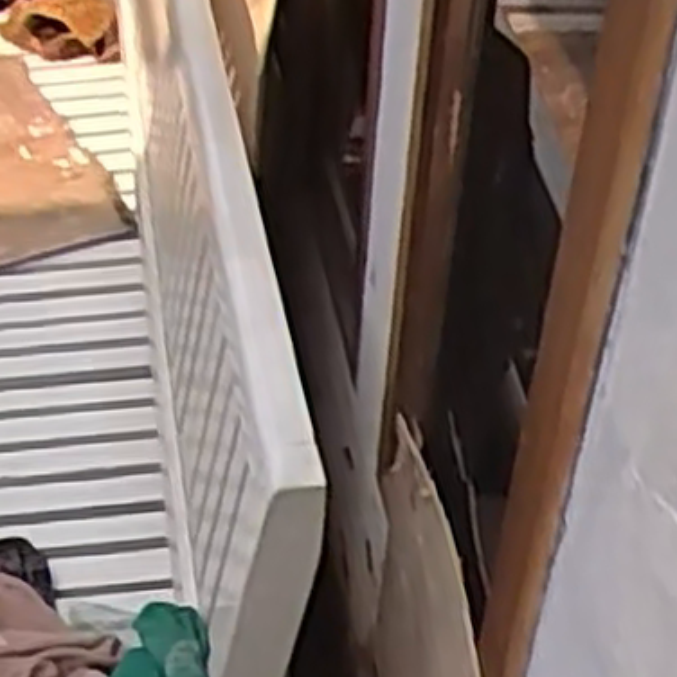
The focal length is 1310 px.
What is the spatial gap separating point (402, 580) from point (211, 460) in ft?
1.46

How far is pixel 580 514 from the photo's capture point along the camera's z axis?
2.639 feet

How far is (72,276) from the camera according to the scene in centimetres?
209.8

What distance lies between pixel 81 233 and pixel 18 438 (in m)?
0.48

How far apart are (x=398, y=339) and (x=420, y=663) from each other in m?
0.36

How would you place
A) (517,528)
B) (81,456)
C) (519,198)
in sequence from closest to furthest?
1. (517,528)
2. (519,198)
3. (81,456)

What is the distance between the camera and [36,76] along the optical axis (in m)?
2.74

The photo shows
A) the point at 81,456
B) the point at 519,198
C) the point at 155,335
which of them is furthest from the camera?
the point at 155,335

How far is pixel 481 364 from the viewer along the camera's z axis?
1658 mm

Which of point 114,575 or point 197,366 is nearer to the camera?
point 114,575

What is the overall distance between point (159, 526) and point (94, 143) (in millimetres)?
1042

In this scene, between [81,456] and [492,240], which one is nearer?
[492,240]

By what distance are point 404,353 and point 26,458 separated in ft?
2.21

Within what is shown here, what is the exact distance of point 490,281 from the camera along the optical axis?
1.62 metres

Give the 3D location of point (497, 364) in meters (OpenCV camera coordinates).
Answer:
(0.198, 0.033, 1.651)

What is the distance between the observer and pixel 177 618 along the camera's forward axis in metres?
1.32

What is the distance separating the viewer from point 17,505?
169.8cm

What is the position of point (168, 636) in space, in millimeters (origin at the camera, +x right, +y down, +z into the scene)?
(-169, 296, 1279)

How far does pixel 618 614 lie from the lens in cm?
75.0

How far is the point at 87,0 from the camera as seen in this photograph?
277.2 cm

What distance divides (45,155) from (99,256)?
14.89 inches

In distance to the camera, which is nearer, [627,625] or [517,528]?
[627,625]

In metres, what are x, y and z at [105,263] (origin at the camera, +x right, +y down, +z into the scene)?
(-0.374, -0.120, 2.096)
